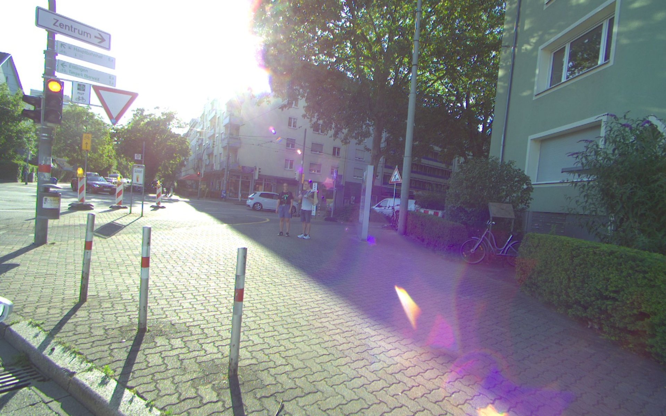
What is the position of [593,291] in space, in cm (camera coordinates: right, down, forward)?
(321, 89, 424)

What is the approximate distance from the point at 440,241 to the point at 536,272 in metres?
3.91

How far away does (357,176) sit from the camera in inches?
2059

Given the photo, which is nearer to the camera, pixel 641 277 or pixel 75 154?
pixel 641 277

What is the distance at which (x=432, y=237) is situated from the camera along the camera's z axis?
33.4 ft

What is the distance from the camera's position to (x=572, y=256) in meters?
4.62

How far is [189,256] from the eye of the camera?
6729 millimetres

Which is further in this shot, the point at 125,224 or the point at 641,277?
the point at 125,224

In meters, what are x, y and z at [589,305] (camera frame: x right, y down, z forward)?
(3.23, 1.08, 4.34)

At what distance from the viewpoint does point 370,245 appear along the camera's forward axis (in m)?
10.5

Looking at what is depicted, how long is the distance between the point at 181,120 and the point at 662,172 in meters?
48.8

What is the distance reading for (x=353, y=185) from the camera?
51917 millimetres

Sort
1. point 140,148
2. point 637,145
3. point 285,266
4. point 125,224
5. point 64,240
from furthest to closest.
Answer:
point 140,148 → point 125,224 → point 64,240 → point 285,266 → point 637,145

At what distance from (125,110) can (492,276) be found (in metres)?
8.46

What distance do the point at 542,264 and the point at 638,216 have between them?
4.50 ft

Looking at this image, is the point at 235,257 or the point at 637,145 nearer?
the point at 637,145

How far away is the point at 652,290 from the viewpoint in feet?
11.4

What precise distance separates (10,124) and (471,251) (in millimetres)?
49534

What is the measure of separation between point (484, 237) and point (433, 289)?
11.2 feet

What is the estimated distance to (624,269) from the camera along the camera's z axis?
380 centimetres

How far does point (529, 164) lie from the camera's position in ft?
38.2

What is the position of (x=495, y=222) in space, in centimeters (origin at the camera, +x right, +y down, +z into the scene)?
(455, 14, 967)

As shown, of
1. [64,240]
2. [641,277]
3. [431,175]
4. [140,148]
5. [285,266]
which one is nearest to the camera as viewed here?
[641,277]
